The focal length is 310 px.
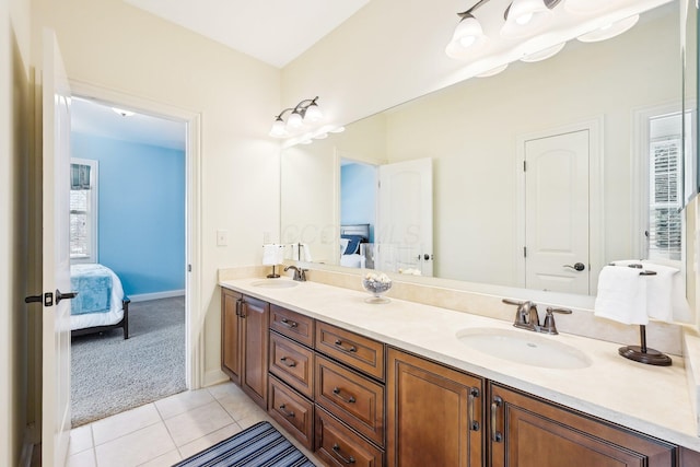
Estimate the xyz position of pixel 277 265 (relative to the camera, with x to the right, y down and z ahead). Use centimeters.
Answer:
(-64, 28, 275)

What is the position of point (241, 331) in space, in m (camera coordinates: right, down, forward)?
(-0.76, 0.68, 2.17)

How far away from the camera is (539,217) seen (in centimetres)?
138

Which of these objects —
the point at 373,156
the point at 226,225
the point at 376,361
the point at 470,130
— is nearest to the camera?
the point at 376,361

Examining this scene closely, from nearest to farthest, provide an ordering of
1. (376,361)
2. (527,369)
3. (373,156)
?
(527,369) → (376,361) → (373,156)

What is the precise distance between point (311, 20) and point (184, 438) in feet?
9.29

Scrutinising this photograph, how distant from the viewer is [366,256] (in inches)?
85.2

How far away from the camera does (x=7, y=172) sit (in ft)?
3.63

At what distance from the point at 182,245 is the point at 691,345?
6.10m

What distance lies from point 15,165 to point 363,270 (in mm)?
1822

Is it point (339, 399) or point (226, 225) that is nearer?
point (339, 399)

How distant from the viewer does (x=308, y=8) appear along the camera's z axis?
6.93 ft

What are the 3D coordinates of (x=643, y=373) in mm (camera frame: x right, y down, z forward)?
(853, 407, 907)

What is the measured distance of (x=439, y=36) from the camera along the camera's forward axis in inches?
67.0

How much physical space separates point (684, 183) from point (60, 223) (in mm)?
2466

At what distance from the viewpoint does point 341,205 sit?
2.36 m

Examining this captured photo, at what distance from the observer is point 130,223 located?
4.98 metres

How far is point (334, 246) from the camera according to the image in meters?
2.42

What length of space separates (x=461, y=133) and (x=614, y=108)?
24.9 inches

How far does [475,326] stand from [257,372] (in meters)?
1.40

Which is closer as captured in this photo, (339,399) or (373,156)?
(339,399)

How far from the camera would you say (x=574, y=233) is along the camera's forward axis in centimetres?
128

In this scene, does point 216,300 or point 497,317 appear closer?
point 497,317
